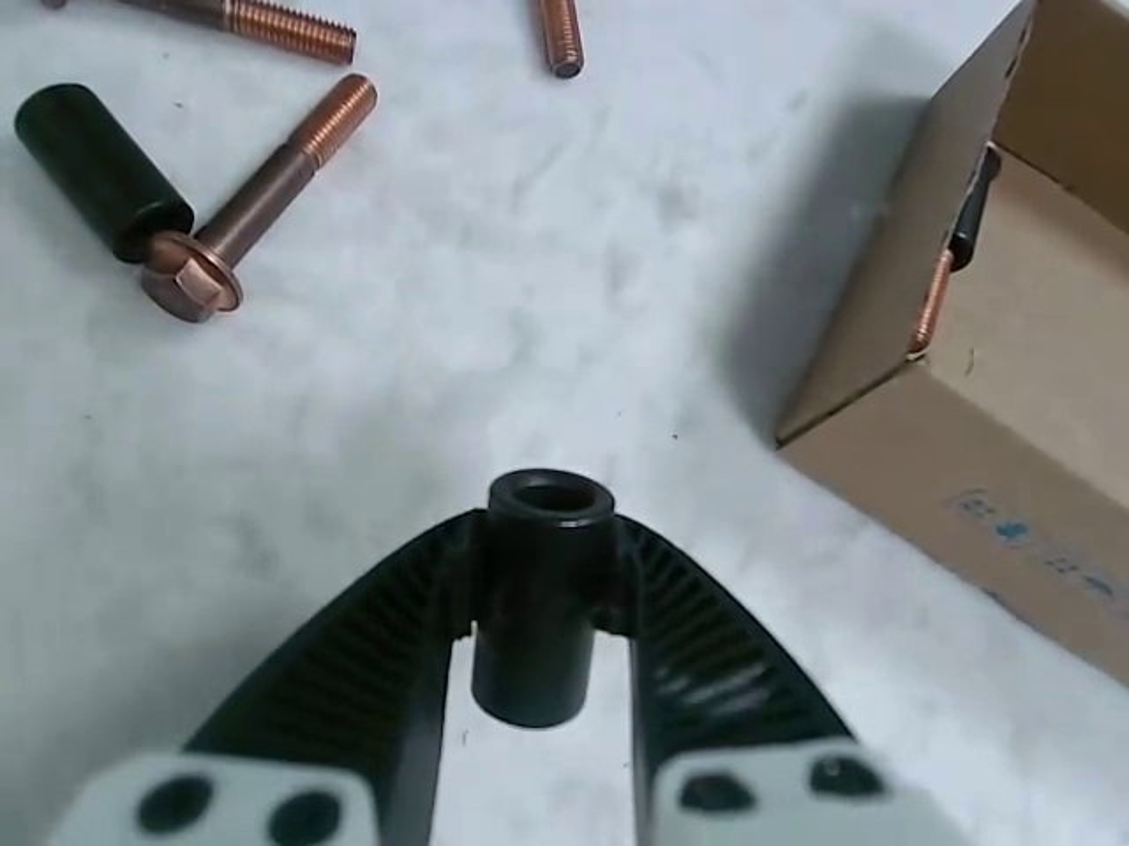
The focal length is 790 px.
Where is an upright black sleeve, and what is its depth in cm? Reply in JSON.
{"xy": [545, 601], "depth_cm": 11.9}
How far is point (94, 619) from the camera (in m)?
0.142
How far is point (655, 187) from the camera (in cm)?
21.4
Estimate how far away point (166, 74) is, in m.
0.186
